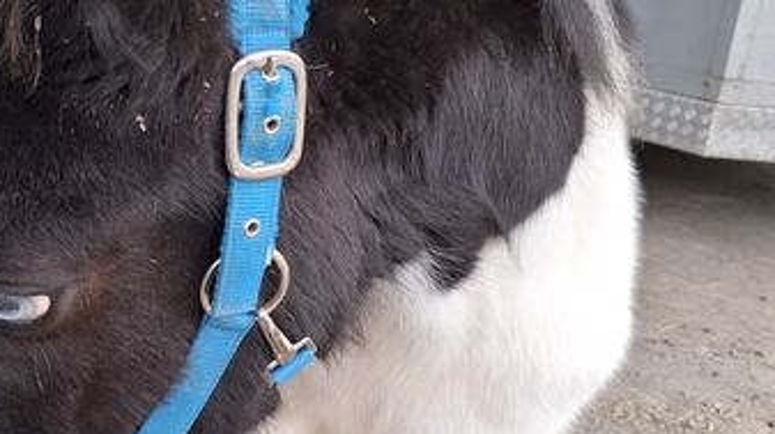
Prompt: length the halter buckle at (x=233, y=113) please
Give it in cm. Roughly is fine.
Response: Roughly 7 centimetres.

Prompt: Could a parallel gripper set to 8 centimetres close around the halter buckle at (x=233, y=113)? (yes/no)
Response: Yes.

Prompt: In the actual world, the halter buckle at (x=233, y=113) is how far from the metal ring on halter at (x=263, y=306) in cm? Roughly is fine.
Response: It's about 11 centimetres.

Prompt: How much distance separates the camera from the halter buckle at (x=233, y=113) in cm? Roughly is fine.
Response: I'd estimate 75 centimetres.

Prompt: How long is it, the metal ring on halter at (x=263, y=306) in cm? Roughly is fine.
Response: It's about 5 centimetres long.

